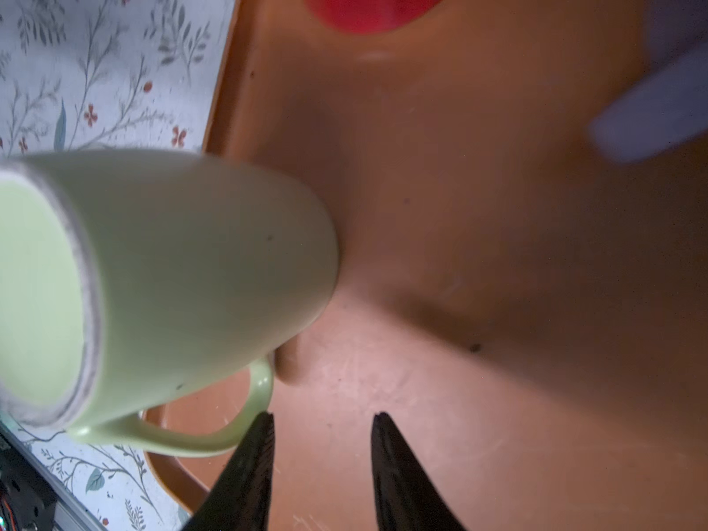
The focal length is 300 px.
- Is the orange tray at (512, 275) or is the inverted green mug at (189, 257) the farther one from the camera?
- The orange tray.
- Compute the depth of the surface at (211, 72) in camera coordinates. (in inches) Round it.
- 6 inches.
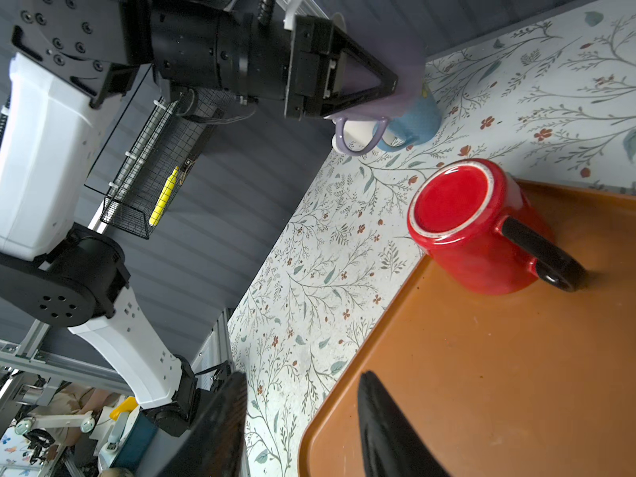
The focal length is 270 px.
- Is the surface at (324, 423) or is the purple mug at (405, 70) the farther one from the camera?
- The surface at (324, 423).
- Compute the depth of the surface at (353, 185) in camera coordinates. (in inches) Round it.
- 21 inches.
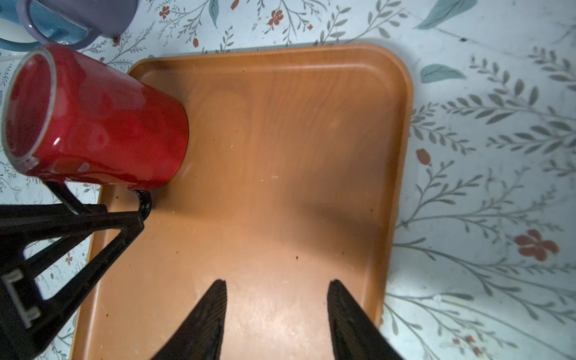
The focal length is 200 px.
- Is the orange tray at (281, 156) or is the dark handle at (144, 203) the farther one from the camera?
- The dark handle.
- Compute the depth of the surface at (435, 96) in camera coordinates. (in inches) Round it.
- 5 inches.
